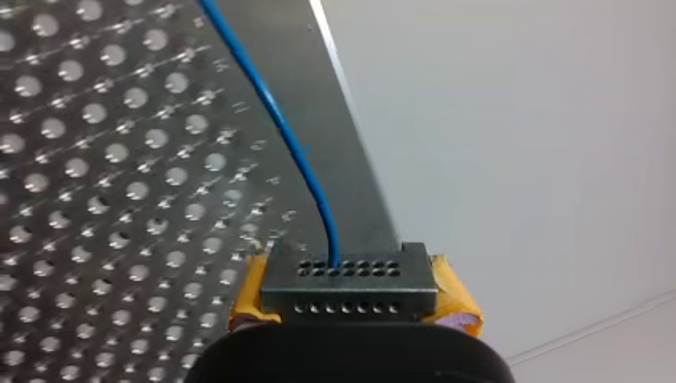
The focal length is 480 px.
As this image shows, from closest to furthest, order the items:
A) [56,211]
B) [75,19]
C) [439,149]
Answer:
1. [75,19]
2. [56,211]
3. [439,149]

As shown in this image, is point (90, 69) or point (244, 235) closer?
point (90, 69)

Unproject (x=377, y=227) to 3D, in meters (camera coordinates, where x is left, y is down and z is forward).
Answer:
(-0.020, 0.012, 0.261)

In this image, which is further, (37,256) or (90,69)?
(37,256)

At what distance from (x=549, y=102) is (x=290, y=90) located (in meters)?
0.154

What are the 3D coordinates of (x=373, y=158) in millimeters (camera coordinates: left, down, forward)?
(-18, -25, 260)

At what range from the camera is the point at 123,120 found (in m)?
0.224

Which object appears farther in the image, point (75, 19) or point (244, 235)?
point (244, 235)

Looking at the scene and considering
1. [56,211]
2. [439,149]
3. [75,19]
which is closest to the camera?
[75,19]

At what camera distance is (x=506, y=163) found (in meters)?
0.288

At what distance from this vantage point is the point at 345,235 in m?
0.260

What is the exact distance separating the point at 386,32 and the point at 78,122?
150 millimetres

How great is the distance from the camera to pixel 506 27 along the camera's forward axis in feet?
0.834

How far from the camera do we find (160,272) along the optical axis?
25.1 centimetres

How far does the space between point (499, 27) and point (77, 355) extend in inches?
11.24

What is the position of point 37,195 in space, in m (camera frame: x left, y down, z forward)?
(0.144, -0.005, 0.229)

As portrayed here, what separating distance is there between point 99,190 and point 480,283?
23.4 cm

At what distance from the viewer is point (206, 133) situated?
0.232 m

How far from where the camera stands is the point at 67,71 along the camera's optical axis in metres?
0.214

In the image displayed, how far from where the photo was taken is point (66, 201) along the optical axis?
9.14 inches

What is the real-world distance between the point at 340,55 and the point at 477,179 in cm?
11.1

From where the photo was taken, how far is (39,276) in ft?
0.795

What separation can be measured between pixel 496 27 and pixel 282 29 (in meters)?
0.113
